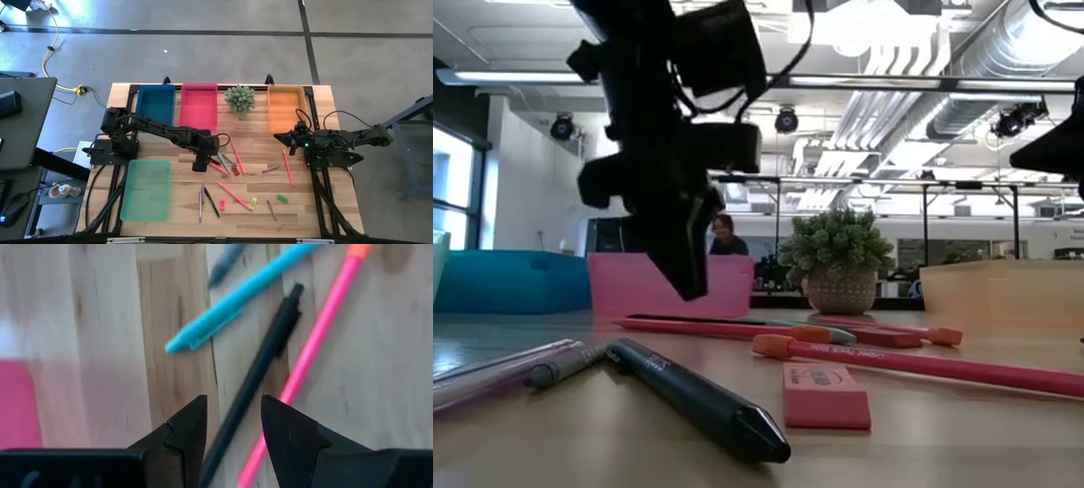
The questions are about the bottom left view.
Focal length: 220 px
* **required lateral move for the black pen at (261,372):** right
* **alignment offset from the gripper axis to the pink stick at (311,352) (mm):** right: 44, up: 21
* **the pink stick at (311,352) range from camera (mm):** 126
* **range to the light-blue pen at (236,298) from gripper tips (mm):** 62
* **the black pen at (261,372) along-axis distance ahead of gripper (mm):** 24
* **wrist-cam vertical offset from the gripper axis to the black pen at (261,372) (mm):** up: 8
